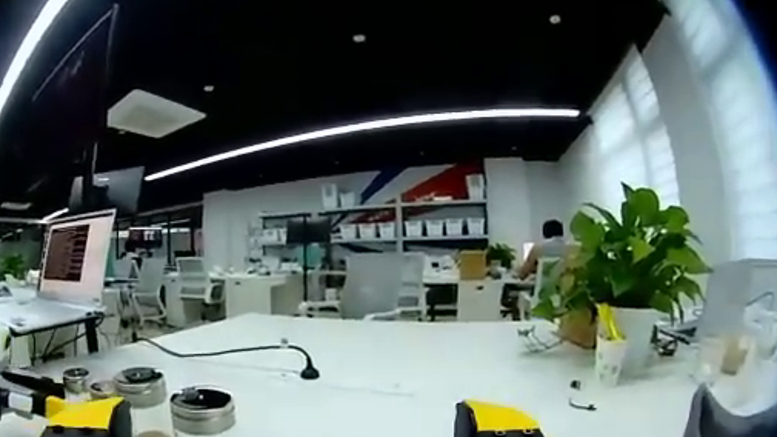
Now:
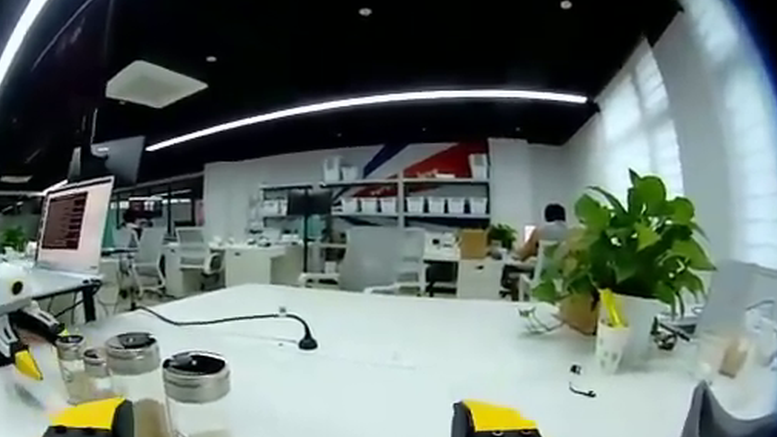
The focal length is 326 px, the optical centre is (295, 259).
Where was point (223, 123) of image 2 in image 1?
[222, 153]
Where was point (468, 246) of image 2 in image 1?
[467, 268]
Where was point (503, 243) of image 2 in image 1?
[503, 263]
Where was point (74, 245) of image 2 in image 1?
[77, 277]
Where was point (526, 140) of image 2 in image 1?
[522, 158]
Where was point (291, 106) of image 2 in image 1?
[288, 135]
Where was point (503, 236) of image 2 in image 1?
[502, 255]
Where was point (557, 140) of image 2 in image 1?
[552, 156]
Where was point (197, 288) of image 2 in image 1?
[198, 318]
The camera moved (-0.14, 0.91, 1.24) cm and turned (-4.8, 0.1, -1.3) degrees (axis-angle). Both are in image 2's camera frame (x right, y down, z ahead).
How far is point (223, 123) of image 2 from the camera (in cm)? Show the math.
In image 1: (222, 153)
Lens distortion: too large to triangulate
Estimated depth ~ 427.8 cm
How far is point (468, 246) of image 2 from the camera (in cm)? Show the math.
In image 1: (467, 268)
Lens distortion: too large to triangulate
Estimated depth ~ 259.7 cm
